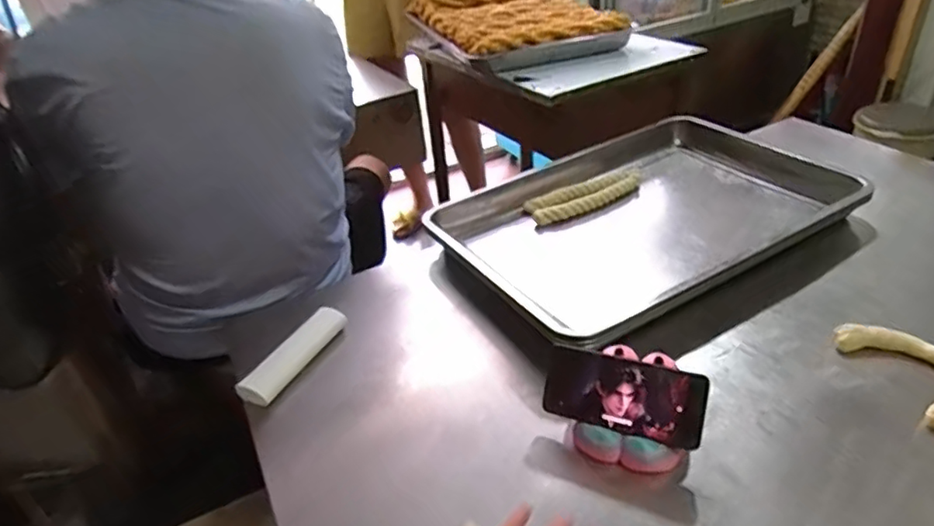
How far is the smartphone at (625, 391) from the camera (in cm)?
59.6
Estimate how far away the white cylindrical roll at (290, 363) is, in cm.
75.2
